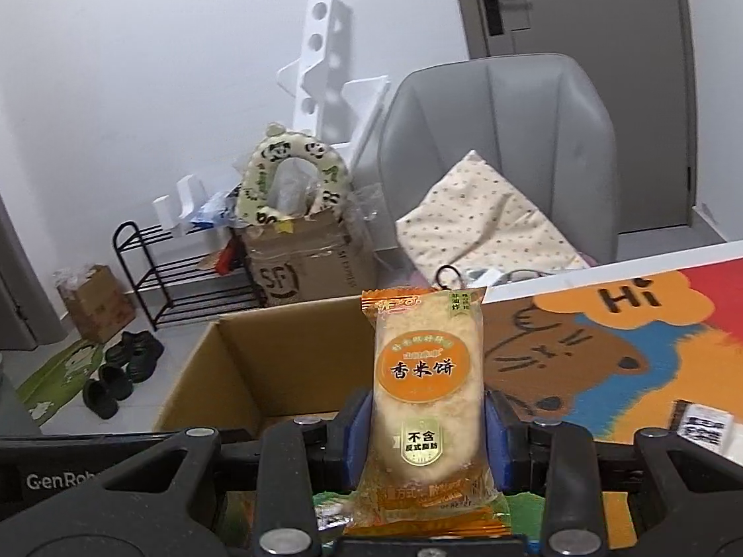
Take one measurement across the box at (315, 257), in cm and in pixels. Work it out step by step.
Real size ≈ 46.5 cm
Endpoints: (251, 272), (371, 246)
Size in the image = √((371 - 251)² + (272 - 246)²) = 123 px
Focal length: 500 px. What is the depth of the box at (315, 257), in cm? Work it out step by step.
Depth = focal length × real size / size in the image = 500 × 46.5 / 123 = 189.0 cm
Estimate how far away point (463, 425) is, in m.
0.128
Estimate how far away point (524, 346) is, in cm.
40.9
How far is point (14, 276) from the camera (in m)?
1.987
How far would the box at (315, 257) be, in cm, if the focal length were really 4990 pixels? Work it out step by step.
Depth = focal length × real size / size in the image = 4990 × 46.5 / 123 = 1886.5 cm
